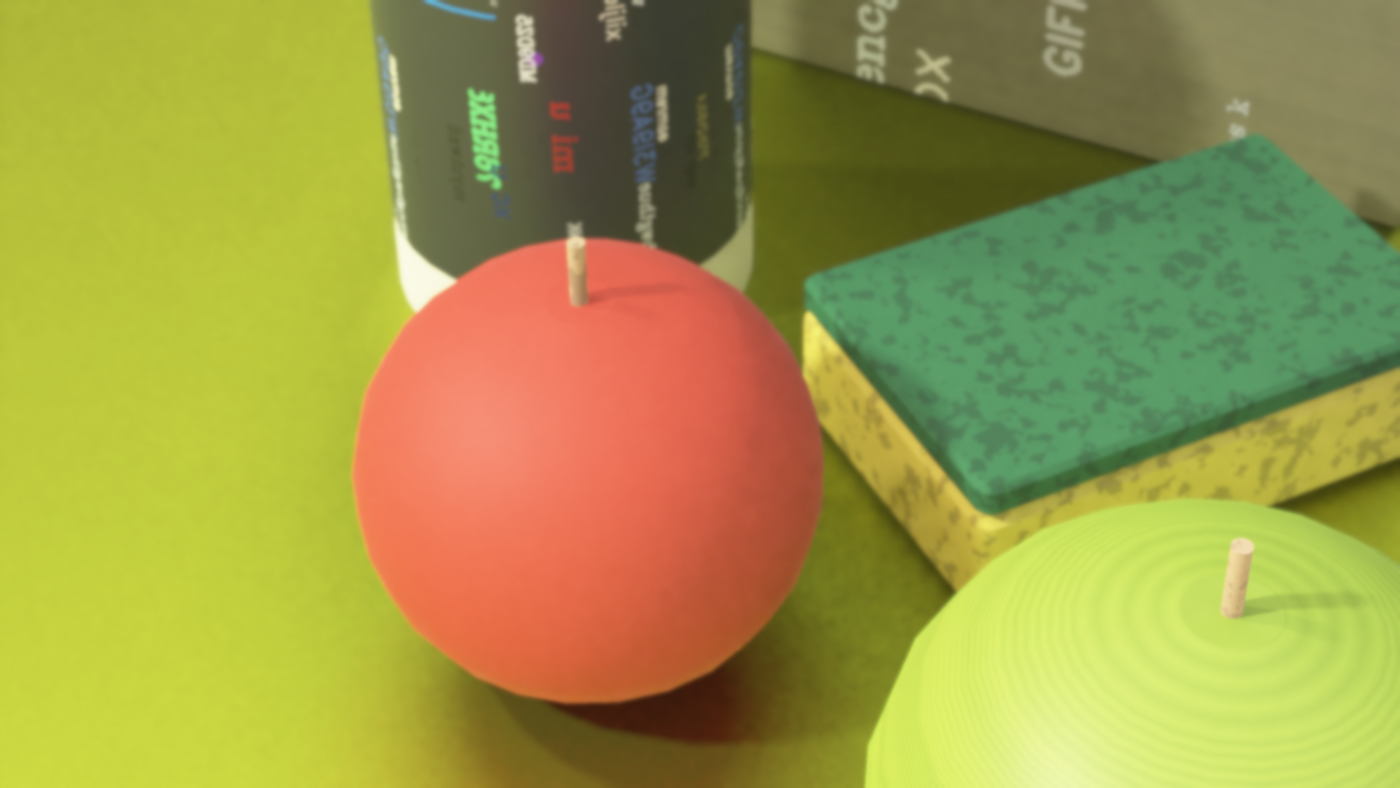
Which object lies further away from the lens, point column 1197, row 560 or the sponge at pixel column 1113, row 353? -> the sponge at pixel column 1113, row 353
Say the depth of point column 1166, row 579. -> 12 inches
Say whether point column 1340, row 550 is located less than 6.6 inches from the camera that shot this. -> no
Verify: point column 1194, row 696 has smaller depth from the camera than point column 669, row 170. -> yes
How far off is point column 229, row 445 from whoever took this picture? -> 17 inches
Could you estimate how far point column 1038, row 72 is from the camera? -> 19 inches
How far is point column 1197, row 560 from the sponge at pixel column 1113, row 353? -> 4 inches
